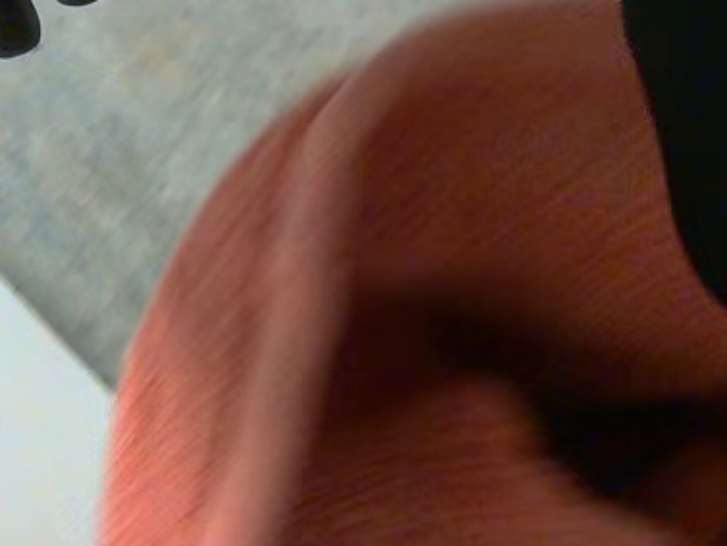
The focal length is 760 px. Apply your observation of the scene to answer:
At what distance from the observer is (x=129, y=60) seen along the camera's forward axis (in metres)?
0.49

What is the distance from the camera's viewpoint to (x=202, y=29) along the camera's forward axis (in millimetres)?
478

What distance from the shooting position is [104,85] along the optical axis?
0.49 meters

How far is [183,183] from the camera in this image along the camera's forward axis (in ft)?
1.66

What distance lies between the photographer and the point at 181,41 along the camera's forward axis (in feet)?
1.57

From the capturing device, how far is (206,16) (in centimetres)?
47.6

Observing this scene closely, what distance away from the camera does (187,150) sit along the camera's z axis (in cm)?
50.0

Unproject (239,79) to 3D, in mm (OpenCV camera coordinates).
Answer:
(-81, -126, 482)

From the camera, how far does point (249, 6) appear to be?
47.3 cm

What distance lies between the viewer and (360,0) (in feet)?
1.54
